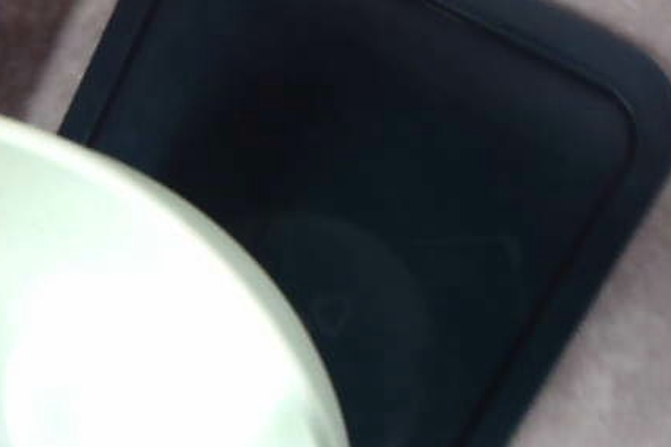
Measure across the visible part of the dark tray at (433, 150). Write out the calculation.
True size ≈ 15.6 cm
Edge pixels: (106, 32), (579, 315)
Size in the image = sqrt((579 - 106)^2 + (315 - 32)^2) = 551 px
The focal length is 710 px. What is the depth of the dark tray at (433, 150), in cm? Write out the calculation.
Distance = focal length * true size / size in the image = 710 * 15.6 / 551 = 20.1 cm
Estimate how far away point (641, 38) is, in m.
0.19
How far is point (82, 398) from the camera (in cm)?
15.9
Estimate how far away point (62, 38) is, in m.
0.21
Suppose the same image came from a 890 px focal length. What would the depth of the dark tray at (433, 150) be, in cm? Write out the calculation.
Distance = focal length * true size / size in the image = 890 * 15.6 / 551 = 25.2 cm
